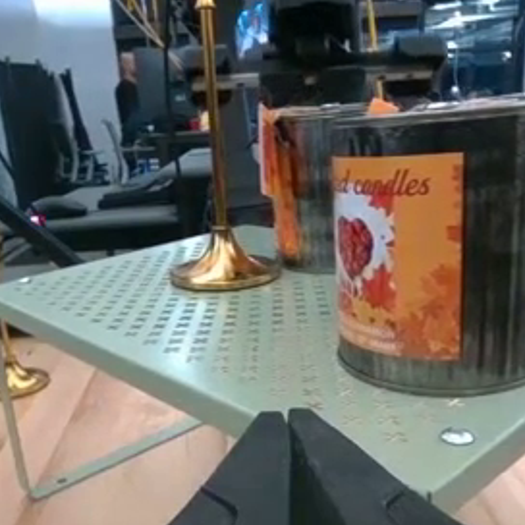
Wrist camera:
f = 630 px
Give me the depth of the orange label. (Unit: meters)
0.197 meters
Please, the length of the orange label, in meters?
0.064 meters
